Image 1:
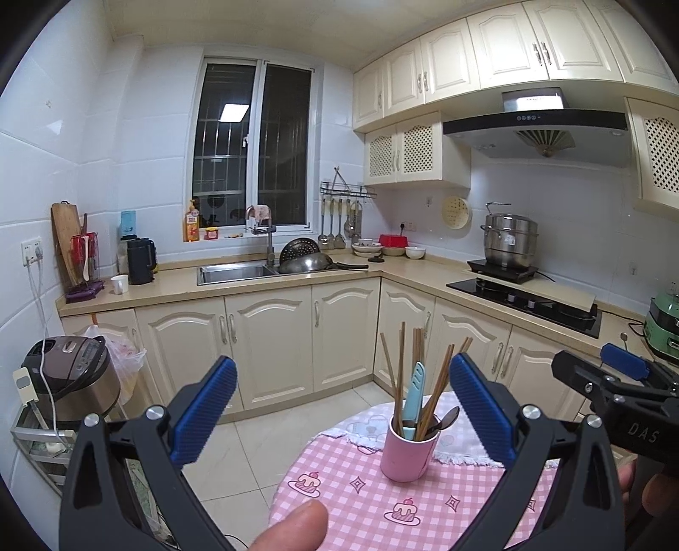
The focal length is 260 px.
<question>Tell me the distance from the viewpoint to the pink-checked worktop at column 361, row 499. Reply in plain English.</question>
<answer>About 1.0 feet.</answer>
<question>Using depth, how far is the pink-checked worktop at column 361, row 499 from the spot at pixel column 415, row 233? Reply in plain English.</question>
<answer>About 6.1 feet.</answer>
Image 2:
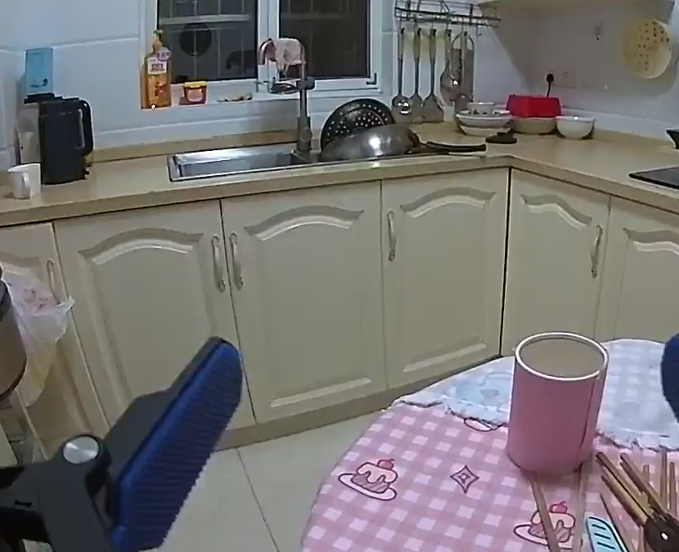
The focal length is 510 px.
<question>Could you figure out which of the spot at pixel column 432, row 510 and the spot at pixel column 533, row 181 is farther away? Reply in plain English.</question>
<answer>The spot at pixel column 533, row 181 is further.</answer>
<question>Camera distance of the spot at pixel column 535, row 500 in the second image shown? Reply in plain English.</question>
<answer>It's 1.3 feet away.</answer>
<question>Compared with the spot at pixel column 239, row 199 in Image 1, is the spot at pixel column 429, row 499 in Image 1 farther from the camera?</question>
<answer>no</answer>
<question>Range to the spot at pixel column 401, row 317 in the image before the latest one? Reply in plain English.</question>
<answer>Maybe 4.5 feet.</answer>
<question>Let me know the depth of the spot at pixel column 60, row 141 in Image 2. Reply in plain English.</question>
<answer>That's 4.0 feet.</answer>
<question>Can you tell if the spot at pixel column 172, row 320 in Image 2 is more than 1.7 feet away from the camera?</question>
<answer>yes</answer>
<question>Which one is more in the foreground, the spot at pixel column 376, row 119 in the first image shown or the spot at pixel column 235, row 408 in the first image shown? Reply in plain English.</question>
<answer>It's the spot at pixel column 235, row 408 in the first image shown.</answer>
